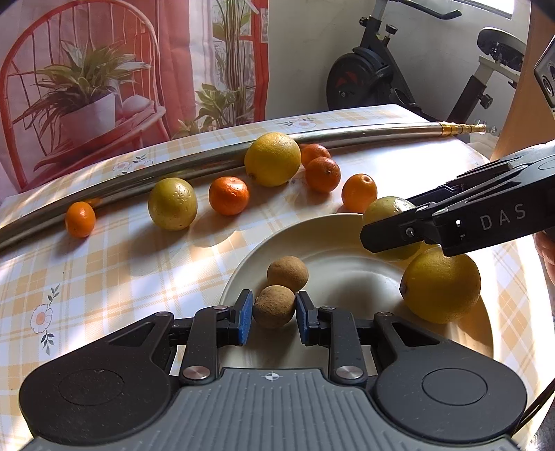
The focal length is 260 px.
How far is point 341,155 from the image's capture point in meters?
0.332

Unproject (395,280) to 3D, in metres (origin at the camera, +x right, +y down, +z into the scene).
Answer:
(0.099, 0.037, 0.191)

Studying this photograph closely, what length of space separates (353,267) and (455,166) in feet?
1.010

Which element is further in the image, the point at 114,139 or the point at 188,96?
the point at 188,96

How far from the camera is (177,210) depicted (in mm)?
210

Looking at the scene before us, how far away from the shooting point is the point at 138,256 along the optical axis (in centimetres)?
21.1

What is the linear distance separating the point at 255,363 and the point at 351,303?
0.269 feet

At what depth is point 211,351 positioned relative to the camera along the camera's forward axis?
71 millimetres

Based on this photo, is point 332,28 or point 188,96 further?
point 332,28

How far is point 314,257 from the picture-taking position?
0.668ft

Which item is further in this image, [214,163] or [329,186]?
[214,163]

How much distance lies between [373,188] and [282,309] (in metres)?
0.159

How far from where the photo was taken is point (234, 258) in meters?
0.213

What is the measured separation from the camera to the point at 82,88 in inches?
14.52

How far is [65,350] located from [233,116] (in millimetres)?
871

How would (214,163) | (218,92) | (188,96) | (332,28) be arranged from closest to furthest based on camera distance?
(214,163)
(188,96)
(218,92)
(332,28)

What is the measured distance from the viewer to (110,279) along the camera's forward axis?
0.633 feet

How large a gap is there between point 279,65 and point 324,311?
143.2 cm

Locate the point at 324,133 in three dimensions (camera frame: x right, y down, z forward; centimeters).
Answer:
(6.8, -13.5, 32.0)

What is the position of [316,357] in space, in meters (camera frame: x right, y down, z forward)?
(0.028, 0.079, 0.153)

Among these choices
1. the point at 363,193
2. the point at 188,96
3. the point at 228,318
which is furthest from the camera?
the point at 188,96

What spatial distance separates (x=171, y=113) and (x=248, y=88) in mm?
337

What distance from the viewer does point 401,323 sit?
0.277ft
